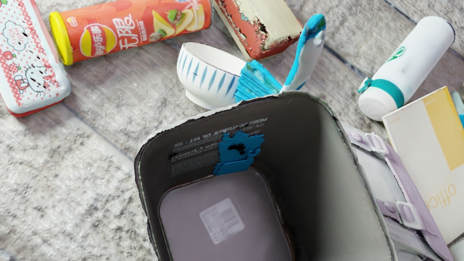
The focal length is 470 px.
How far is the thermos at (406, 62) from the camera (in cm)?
76.0
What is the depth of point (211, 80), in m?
0.603
